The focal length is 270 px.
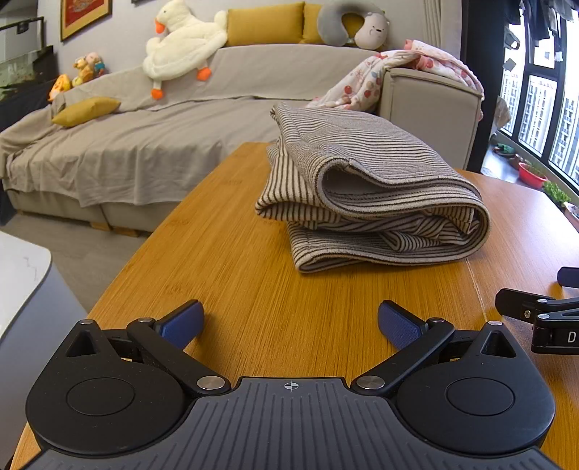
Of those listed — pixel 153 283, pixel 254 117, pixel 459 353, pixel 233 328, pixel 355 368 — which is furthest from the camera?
pixel 254 117

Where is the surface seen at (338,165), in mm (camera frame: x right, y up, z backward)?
(25, 37, -133)

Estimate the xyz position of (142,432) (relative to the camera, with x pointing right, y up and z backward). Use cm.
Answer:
(-3.1, -4.0, -3.9)

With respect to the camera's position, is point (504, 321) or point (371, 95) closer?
point (504, 321)

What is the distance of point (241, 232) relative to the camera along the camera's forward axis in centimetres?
21.5

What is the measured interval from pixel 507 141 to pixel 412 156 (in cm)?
350.7

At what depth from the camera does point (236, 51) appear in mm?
1029

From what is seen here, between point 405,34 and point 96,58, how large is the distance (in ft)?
6.511

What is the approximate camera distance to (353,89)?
721mm

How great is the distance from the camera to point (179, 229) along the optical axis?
21.8 cm

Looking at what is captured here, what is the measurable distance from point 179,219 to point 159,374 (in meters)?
0.192

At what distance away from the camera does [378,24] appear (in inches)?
33.21

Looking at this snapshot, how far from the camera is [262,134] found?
681 mm

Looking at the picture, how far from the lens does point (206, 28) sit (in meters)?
1.057

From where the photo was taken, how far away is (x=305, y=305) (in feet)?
0.521

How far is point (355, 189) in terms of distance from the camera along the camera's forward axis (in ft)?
0.498

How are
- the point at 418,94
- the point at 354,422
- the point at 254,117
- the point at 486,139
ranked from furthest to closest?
the point at 486,139 → the point at 254,117 → the point at 418,94 → the point at 354,422

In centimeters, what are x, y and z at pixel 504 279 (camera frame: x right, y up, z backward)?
(17.7, -3.4, -16.7)

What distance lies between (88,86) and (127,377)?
202.3 cm

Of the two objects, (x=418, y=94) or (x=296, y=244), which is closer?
(x=296, y=244)

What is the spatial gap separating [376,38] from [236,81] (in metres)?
0.666

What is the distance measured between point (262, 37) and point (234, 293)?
1.350 m

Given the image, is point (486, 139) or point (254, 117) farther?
point (486, 139)
